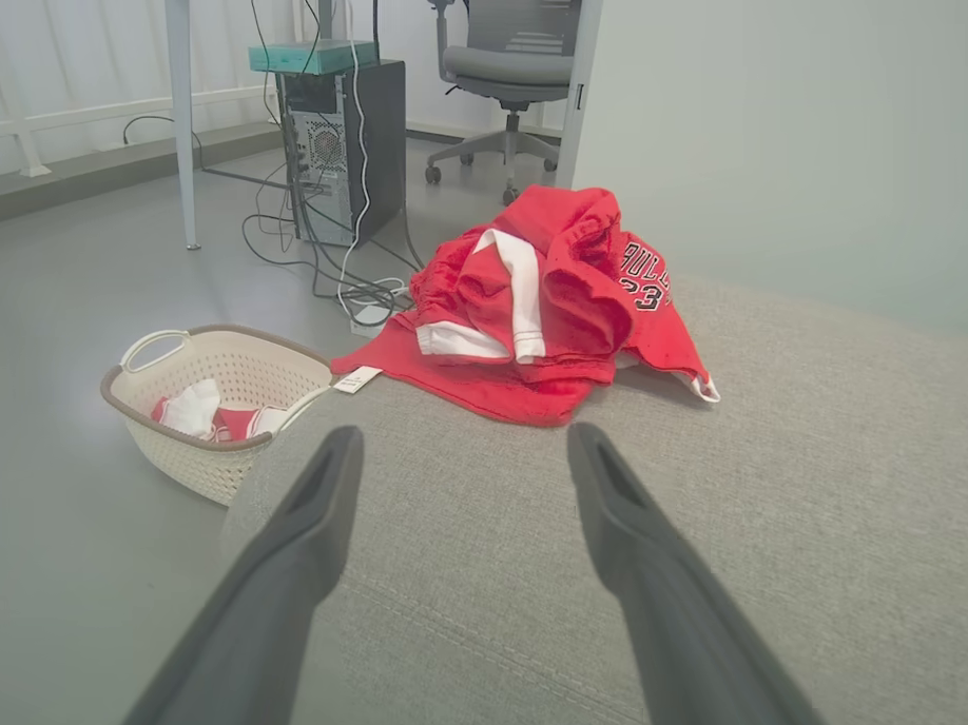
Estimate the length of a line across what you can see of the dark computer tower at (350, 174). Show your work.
Physical size ~ 44.9 cm
Edge pixels: (340, 71), (358, 243)
Size in the image = sqrt((358 - 340)**2 + (243 - 71)**2) = 173 px
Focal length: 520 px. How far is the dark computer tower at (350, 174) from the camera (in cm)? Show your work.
Depth = focal length * physical size / size in the image = 520 * 44.9 / 173 = 135.0 cm
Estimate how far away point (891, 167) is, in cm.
67.3
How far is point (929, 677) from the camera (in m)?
0.218
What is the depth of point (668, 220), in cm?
84.3
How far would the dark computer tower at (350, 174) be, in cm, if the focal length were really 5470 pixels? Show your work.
Depth = focal length * physical size / size in the image = 5470 * 44.9 / 173 = 1419.7 cm
